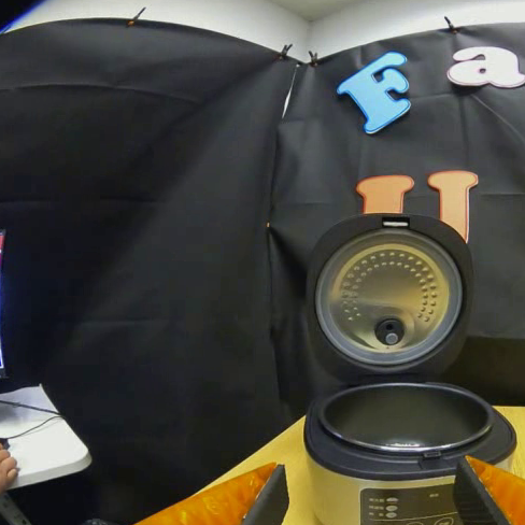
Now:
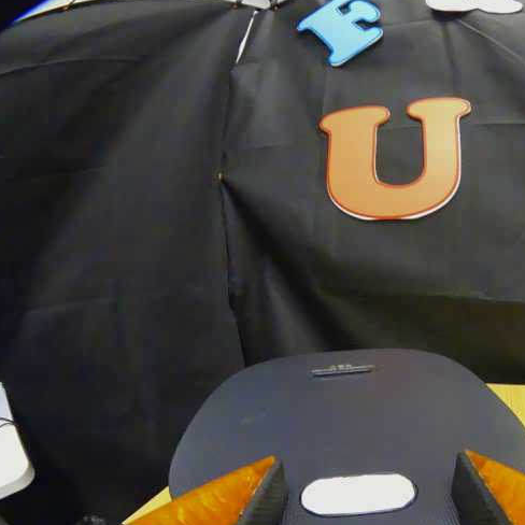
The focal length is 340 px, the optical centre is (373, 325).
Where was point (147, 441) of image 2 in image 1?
[181, 453]
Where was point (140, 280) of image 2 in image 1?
[192, 307]
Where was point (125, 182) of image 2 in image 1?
[184, 220]
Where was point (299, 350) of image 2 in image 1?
[326, 378]
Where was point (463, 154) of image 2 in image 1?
[470, 220]
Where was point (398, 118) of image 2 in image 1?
[420, 187]
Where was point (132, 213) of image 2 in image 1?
[190, 249]
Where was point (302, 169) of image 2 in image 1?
[340, 226]
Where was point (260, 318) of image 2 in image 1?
[294, 350]
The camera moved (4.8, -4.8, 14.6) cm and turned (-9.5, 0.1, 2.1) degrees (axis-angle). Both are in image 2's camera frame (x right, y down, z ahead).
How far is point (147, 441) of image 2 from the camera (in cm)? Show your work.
In image 1: (181, 453)
Lens distortion: too large to triangulate
Estimated depth ≈ 67.4 cm
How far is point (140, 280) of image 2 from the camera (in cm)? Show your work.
In image 1: (192, 307)
Lens distortion: too large to triangulate
Estimated depth ≈ 62.2 cm
